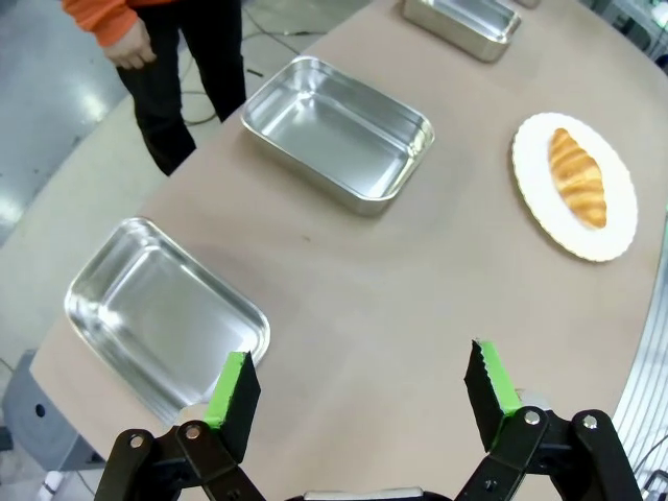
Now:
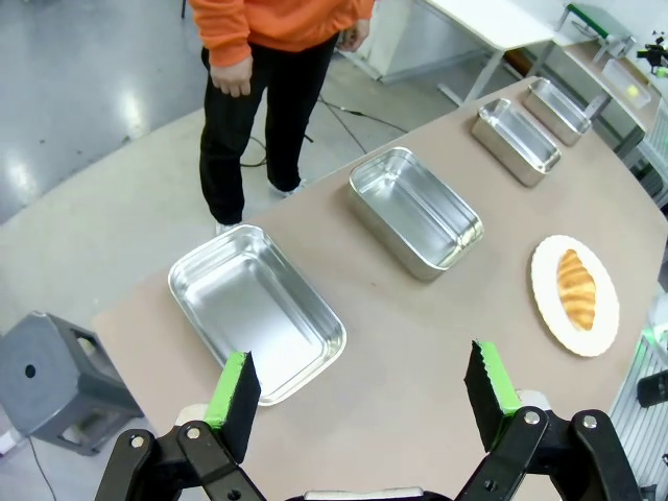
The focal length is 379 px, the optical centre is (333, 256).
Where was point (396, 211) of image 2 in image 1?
[324, 136]
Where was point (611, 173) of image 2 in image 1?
[589, 31]
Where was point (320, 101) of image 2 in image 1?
[260, 34]
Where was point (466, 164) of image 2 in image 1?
[403, 54]
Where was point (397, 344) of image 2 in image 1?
[352, 307]
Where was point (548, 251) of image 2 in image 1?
[531, 136]
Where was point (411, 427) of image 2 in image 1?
[391, 405]
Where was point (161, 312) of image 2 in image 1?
[85, 341]
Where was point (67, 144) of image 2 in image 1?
[23, 167]
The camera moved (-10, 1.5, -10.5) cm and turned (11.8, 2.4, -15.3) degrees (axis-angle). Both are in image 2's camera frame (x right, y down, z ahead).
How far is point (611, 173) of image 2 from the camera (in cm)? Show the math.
Match in image 1: (589, 31)
Lens distortion: too large to triangulate
Estimated depth: about 78.3 cm
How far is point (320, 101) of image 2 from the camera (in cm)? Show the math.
Match in image 1: (260, 34)
Lens distortion: too large to triangulate
Estimated depth: about 192.3 cm
